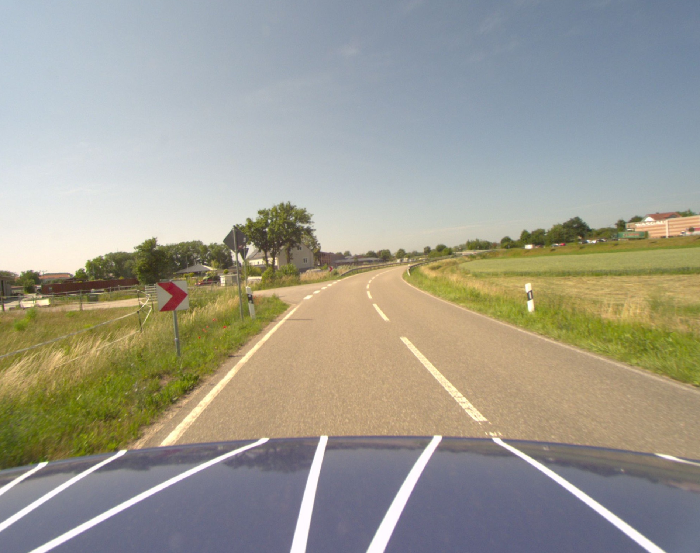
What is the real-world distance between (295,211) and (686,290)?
6543 cm

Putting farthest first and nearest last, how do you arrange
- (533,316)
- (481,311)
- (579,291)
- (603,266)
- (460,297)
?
(603,266)
(579,291)
(460,297)
(481,311)
(533,316)

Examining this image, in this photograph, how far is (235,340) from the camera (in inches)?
272

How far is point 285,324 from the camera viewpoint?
31.0 feet

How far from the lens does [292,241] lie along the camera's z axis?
233ft

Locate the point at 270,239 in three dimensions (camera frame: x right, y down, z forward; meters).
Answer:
(-16.53, -7.55, 67.64)

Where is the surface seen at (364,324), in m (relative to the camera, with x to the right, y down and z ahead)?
(0.35, 1.31, 9.26)

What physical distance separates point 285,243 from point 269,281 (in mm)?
42515

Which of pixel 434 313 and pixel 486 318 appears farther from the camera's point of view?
pixel 434 313

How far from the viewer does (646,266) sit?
30.5 m

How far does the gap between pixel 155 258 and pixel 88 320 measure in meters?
34.9

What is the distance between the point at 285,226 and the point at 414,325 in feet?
200

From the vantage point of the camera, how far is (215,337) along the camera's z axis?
25.1 feet

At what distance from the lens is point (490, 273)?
130 ft

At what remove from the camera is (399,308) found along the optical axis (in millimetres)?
12709

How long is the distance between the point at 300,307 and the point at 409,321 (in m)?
4.86

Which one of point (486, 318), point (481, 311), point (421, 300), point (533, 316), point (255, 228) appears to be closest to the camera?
point (533, 316)

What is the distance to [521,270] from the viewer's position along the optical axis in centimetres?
3707

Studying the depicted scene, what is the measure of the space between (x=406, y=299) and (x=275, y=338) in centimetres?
873

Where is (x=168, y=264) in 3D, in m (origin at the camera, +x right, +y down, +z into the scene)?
(-28.84, -1.92, 50.94)

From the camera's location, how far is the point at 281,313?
11.2 meters

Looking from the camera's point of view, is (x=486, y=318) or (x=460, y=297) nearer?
(x=486, y=318)
